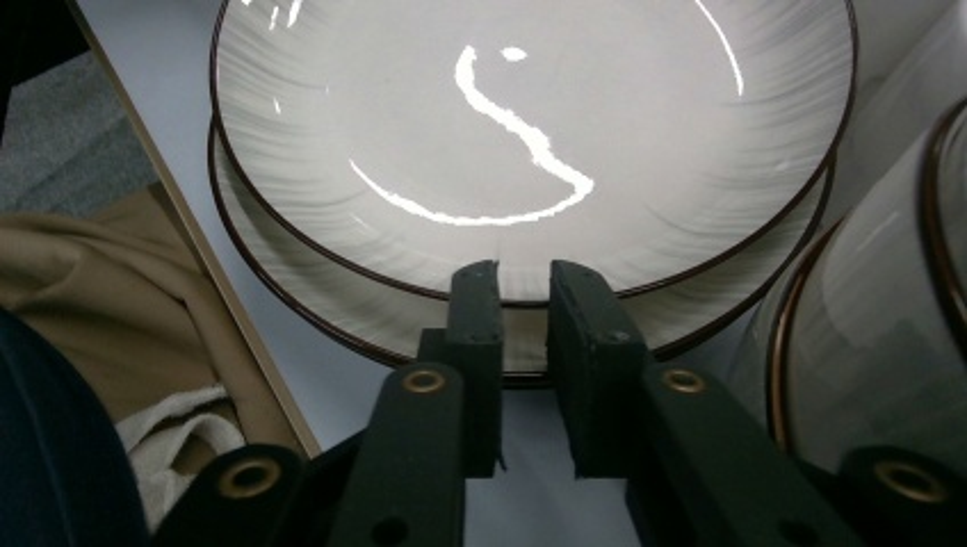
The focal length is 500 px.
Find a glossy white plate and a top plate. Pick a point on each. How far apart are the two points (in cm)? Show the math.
Glossy white plate: pixel (375, 315), depth ≈ 11.1 cm
Top plate: pixel (521, 133), depth ≈ 16.8 cm
Gap across the image ≈ 6.8 cm
Depth gap = 16.8 − 11.1 = 5.7 cm
Total distance = √(gap across the image² + depth gap²) = √(6.8² + 5.7²) = 8.9 cm
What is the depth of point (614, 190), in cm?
15.4
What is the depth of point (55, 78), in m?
1.203
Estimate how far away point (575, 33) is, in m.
0.179
